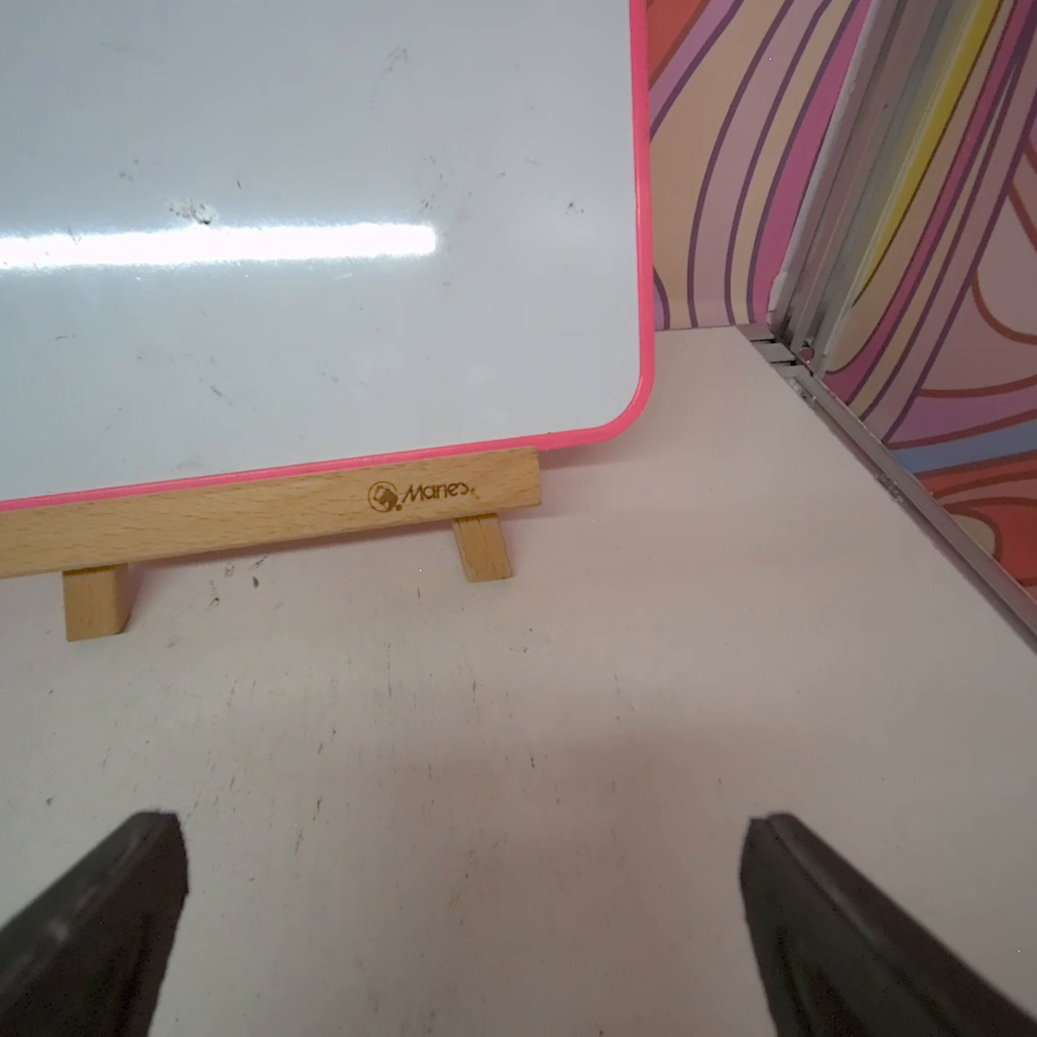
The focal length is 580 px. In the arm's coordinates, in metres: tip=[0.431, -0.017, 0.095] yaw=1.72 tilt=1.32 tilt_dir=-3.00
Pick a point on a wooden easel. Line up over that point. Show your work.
Wooden easel: pixel (248, 514)
Where the gripper would land: (478, 984)
Error right in the picture ~ -0.087 m
Error up in the picture ~ 0.123 m
Picture right, in the arm's axes = (cos(yaw), sin(yaw)) = (cos(1.72), sin(1.72)) = (-0.149, 0.989)
Picture up, in the arm's axes = (-sin(yaw), cos(yaw)) = (-0.989, -0.149)
Move = error right * picture right + error up * picture up = -0.087 * (-0.149, 0.989) + 0.123 * (-0.989, -0.149) = (-0.109, -0.104) m
New position = tip + move = (0.431, -0.017) + (-0.109, -0.104) = (0.322, -0.121) m
Distance to move = sqrt((-0.109)**2 + (-0.104)**2) = 0.151 m
Lined up already (within 0.02 m)? 0.151 >= 0.02, so no
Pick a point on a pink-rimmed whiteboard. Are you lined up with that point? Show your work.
Pink-rimmed whiteboard: pixel (122, 224)
Where the gripper would land: (478, 984)
Error right in the picture ~ -0.121 m
Error up in the picture ~ 0.166 m
Picture right, in the arm's axes = (cos(yaw), sin(yaw)) = (cos(1.72), sin(1.72)) = (-0.149, 0.989)
Picture up, in the arm's axes = (-sin(yaw), cos(yaw)) = (-0.989, -0.149)
Move = error right * picture right + error up * picture up = -0.121 * (-0.149, 0.989) + 0.166 * (-0.989, -0.149) = (-0.146, -0.144) m
New position = tip + move = (0.431, -0.017) + (-0.146, -0.144) = (0.285, -0.161) m
Distance to move = sqrt((-0.146)**2 + (-0.144)**2) = 0.205 m
Lined up (within 0.02 m)? 0.205 >= 0.02, so no
